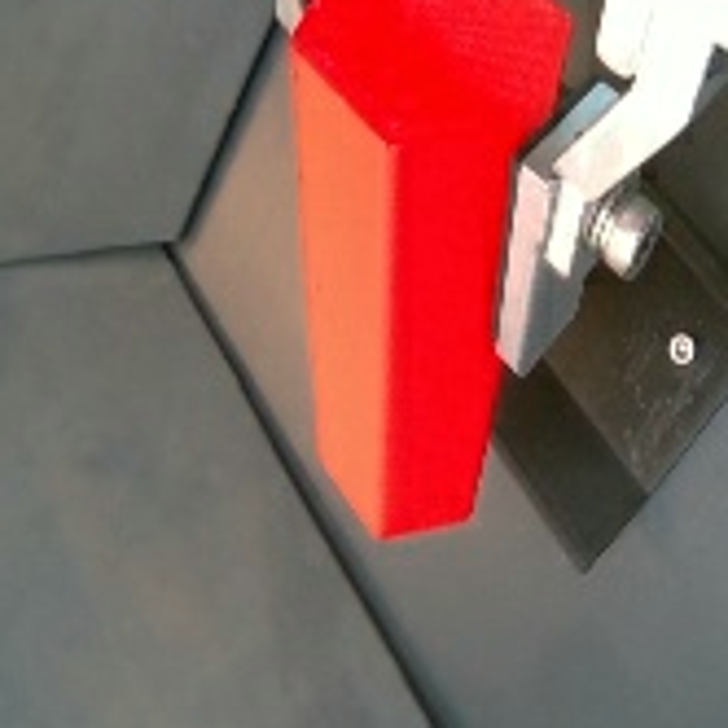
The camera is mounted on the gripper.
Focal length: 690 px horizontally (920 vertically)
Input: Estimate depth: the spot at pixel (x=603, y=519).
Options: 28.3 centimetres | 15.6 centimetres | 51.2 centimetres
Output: 28.3 centimetres
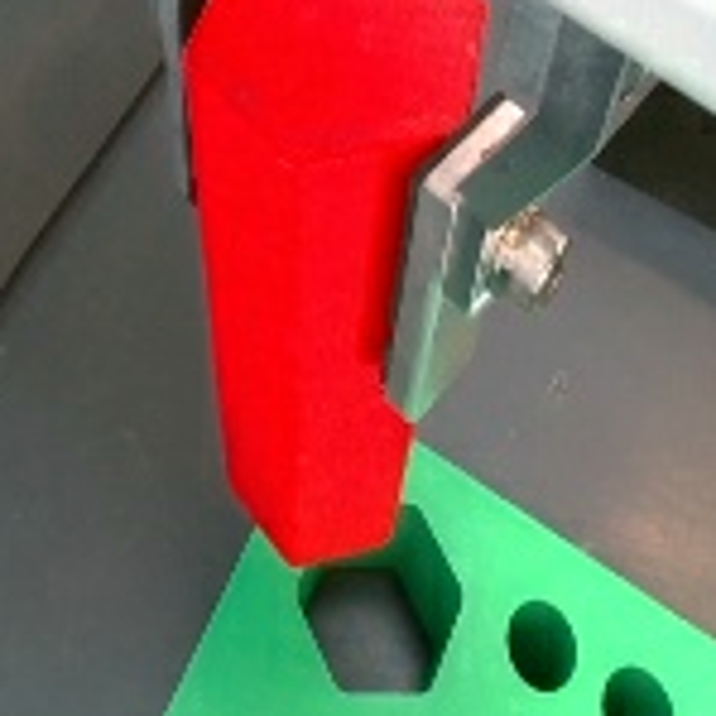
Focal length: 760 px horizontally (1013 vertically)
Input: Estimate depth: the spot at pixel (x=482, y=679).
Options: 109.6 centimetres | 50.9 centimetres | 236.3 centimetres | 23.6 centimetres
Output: 23.6 centimetres
